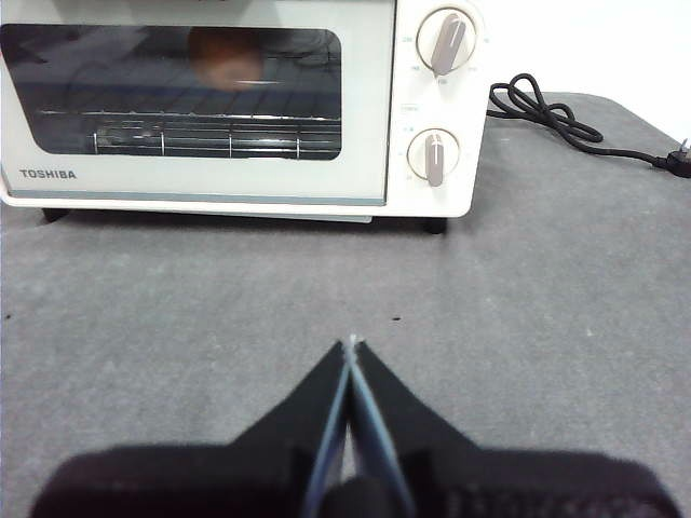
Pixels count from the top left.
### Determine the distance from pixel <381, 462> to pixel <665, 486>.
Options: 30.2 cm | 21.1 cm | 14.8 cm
21.1 cm

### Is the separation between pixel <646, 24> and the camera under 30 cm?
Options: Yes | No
No

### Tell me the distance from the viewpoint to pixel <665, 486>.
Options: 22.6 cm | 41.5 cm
22.6 cm

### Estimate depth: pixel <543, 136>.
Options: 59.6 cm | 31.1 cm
59.6 cm

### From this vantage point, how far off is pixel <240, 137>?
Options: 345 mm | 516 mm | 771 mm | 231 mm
345 mm

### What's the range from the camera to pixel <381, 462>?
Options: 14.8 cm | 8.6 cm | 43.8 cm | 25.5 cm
8.6 cm

